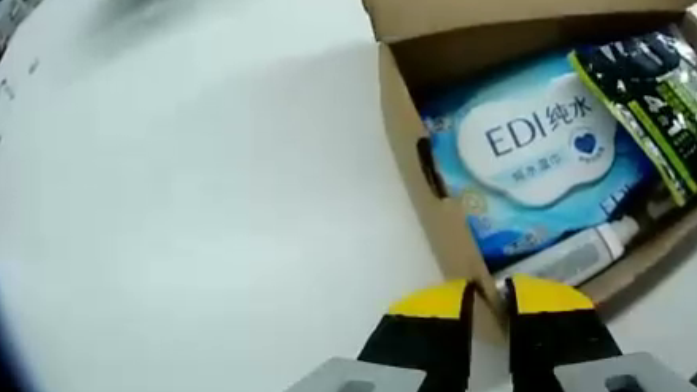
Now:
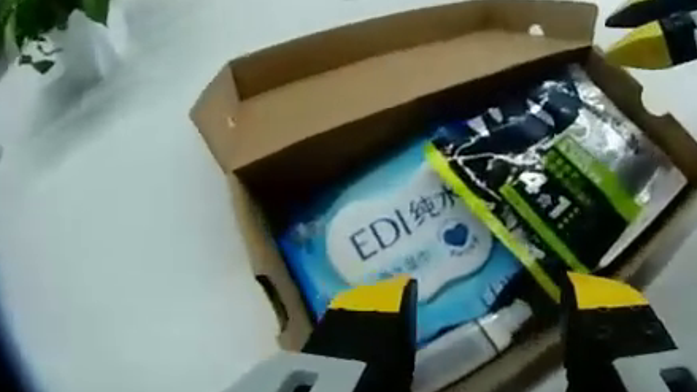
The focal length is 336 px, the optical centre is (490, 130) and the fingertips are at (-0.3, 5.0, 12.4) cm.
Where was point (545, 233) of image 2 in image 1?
[665, 146]
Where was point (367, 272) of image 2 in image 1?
[499, 170]
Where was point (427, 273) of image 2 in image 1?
[557, 175]
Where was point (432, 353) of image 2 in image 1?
[558, 256]
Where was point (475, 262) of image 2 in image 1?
[600, 170]
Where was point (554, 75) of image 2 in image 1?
[660, 28]
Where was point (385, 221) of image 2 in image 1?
[522, 121]
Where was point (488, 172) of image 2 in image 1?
[618, 89]
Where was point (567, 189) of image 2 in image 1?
[678, 116]
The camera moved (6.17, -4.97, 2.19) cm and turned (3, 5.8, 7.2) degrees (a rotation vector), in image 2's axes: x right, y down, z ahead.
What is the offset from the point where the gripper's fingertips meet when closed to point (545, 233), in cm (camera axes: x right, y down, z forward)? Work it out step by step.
In image 1: (665, 146)
Lens distortion: large, but it has little effect on this depth
Corrected for the turn = (665, 146) rotated by (-3, -5.8, -7.2) degrees = (626, 143)
Disparity in y = 143 - 233 = -90 px
Pixels from centre = 143 - 130 = 13 px
Depth = (focal length * move down - pixels from centre * move ahead) / disparity = (336 * (-4.97) - 13 * 2.19) / (-90) = (-1669.92 - 28.47) / (-90) = -1698.39 / (-90) = 18.9 cm
Right of the camera ~ 3.2 cm
Down from the camera ~ 6.0 cm
From the fingertips = (right, down, depth) - fingertips = (3.2, 6.0, 18.9) - (-0.3, 5.0, 12.4) = (3.5, 1.0, 6.5) cm
Between the fingers? no
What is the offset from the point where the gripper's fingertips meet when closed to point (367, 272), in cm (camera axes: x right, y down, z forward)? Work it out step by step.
In image 1: (499, 170)
Lens distortion: too large to triangulate
Depth ~ 17.5 cm
Right of the camera ~ -7.2 cm
Down from the camera ~ 8.3 cm
From the fingertips = (right, down, depth) - fingertips = (-7.2, 8.3, 17.5) - (-0.3, 5.0, 12.4) = (-6.9, 3.3, 5.1) cm
Between the fingers? no
